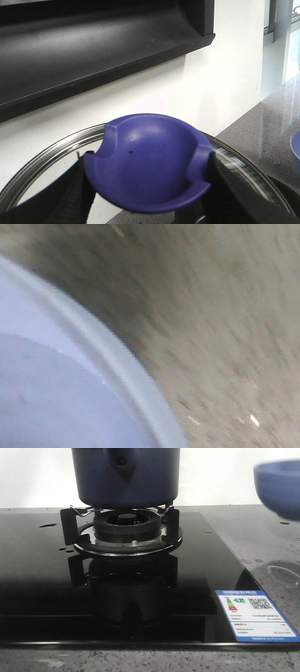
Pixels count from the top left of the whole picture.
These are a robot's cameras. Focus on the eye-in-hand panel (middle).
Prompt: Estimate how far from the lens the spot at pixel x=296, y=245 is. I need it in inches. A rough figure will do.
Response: Approximately 8 in.

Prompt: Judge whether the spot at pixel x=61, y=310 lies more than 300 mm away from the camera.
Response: No

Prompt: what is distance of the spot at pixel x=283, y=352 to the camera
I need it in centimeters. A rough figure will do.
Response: Close to 20 cm.

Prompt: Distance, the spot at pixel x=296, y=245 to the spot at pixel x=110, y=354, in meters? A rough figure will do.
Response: Roughly 0.09 m.

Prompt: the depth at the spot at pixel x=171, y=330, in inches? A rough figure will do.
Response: I'd estimate 8 in.

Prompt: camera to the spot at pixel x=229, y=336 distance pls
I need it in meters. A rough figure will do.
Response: Depth: 0.20 m.

